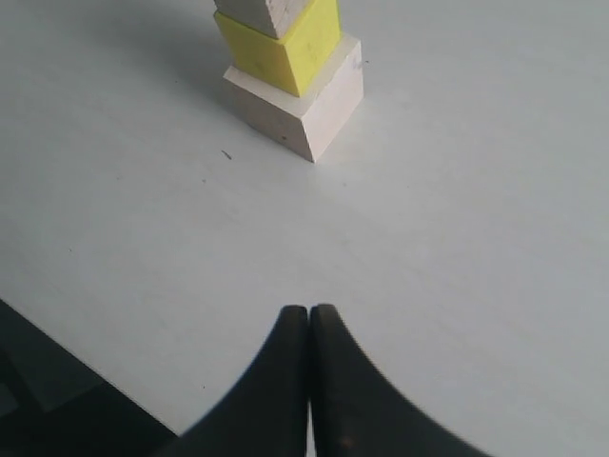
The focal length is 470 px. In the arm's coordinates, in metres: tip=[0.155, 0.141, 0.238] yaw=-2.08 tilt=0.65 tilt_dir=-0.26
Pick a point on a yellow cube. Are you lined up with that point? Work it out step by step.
Yellow cube: at (286, 62)
Where the gripper would land if lowered vertically: (358, 341)
Gap right in the picture: about -0.040 m
Gap up in the picture: about 0.180 m
Picture right, in the arm's axes = (cos(yaw), sin(yaw)) = (cos(-2.08), sin(-2.08)) = (-0.487, -0.873)
Picture up, in the arm's axes = (-sin(yaw), cos(yaw)) = (0.873, -0.487)
Move = gap right * picture right + gap up * picture up = -0.040 * (-0.487, -0.873) + 0.180 * (0.873, -0.487) = (0.177, -0.053) m
New position = tip + move = (0.155, 0.141) + (0.177, -0.053) = (0.332, 0.088) m
Distance to move = sqrt(0.177^2 + (-0.053)^2) = 0.185 m
Lined up (within 0.02 m)? 0.185 >= 0.02, so no
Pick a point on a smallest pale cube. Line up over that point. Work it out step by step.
Smallest pale cube: at (305, 123)
Where the gripper would land if lowered vertically: (358, 341)
Gap right in the picture: about -0.034 m
Gap up in the picture: about 0.160 m
Picture right, in the arm's axes = (cos(yaw), sin(yaw)) = (cos(-2.08), sin(-2.08)) = (-0.487, -0.873)
Picture up, in the arm's axes = (-sin(yaw), cos(yaw)) = (0.873, -0.487)
Move = gap right * picture right + gap up * picture up = -0.034 * (-0.487, -0.873) + 0.160 * (0.873, -0.487) = (0.156, -0.048) m
New position = tip + move = (0.155, 0.141) + (0.156, -0.048) = (0.311, 0.093) m
Distance to move = sqrt(0.156^2 + (-0.048)^2) = 0.163 m
Lined up before the move (within 0.02 m)? 0.163 >= 0.02, so no
